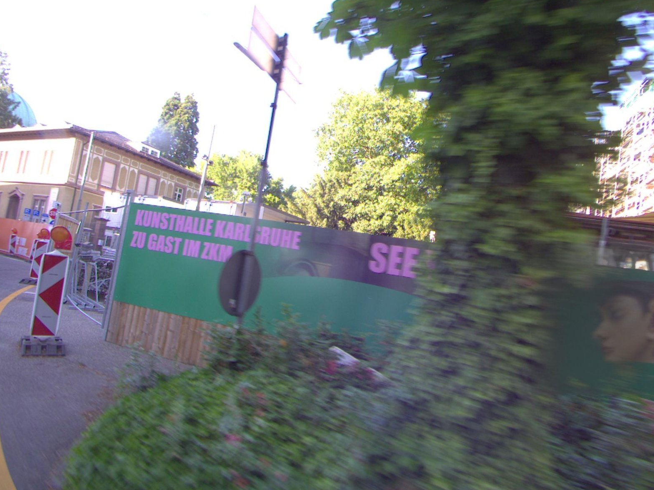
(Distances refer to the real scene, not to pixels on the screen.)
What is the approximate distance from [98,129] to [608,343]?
4615 cm

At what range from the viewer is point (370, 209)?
1346 inches

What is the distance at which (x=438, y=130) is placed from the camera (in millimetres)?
2052

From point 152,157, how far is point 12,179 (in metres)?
12.9

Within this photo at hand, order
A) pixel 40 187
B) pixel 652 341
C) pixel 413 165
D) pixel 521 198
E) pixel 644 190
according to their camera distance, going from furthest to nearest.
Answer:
pixel 40 187 → pixel 652 341 → pixel 413 165 → pixel 521 198 → pixel 644 190

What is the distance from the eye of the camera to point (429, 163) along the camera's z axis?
2248mm

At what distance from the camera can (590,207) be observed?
5.85 feet

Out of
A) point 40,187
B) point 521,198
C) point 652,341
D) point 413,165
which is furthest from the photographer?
point 40,187

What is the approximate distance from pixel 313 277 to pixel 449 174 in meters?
3.26

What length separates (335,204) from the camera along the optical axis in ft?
115

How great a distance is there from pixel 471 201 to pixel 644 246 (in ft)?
16.7

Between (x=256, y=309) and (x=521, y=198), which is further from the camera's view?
(x=256, y=309)

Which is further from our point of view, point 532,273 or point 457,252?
point 457,252

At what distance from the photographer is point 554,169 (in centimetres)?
201

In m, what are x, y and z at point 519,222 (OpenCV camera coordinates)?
(0.94, -0.10, 1.98)

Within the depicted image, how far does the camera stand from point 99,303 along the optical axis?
9.56 m

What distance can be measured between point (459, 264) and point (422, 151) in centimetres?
59

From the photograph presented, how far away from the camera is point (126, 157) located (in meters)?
40.4

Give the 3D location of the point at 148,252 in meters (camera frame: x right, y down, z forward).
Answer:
(-2.62, 0.11, 6.13)

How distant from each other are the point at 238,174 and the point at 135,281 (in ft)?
204

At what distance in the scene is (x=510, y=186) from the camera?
6.74 feet

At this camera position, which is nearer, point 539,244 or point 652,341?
point 539,244

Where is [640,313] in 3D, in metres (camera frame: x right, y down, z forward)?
(3.28, 0.69, 4.18)
